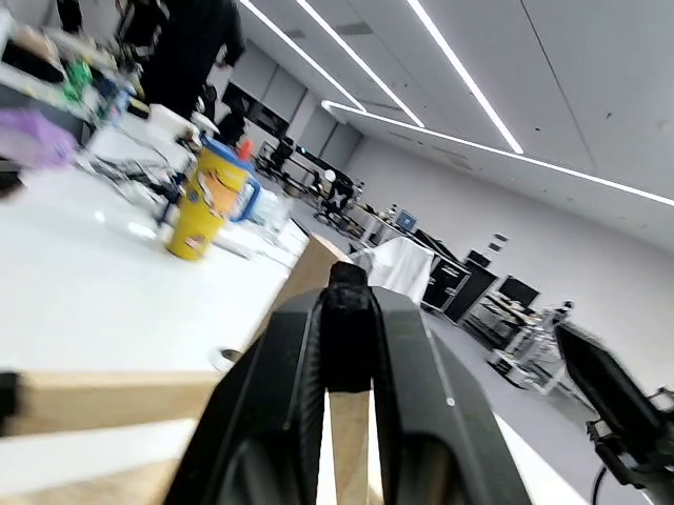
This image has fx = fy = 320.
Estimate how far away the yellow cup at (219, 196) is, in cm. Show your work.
Real size: about 20.6 cm
Edge pixels: (195, 259), (235, 155)
Apparent size = sqrt((235 - 195)^2 + (259 - 155)^2) = 111 px
Distance = focal length * real size / apparent size = 320 * 20.6 / 111 = 59.4 cm
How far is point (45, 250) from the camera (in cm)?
40.6
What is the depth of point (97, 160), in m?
0.738
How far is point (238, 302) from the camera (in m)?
0.555
